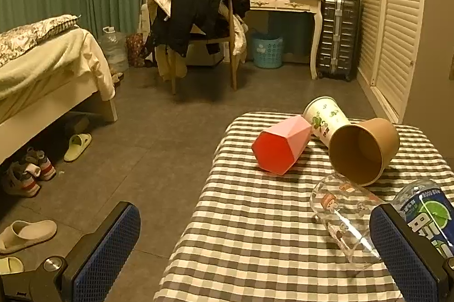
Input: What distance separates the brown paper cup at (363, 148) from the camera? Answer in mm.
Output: 384 millimetres
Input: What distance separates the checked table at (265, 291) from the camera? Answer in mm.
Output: 229 millimetres
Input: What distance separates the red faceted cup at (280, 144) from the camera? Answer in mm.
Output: 374 millimetres
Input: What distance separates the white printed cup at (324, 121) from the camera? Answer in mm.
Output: 440 millimetres
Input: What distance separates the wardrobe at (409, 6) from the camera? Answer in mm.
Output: 1237 millimetres
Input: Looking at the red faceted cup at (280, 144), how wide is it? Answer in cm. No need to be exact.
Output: 6 centimetres
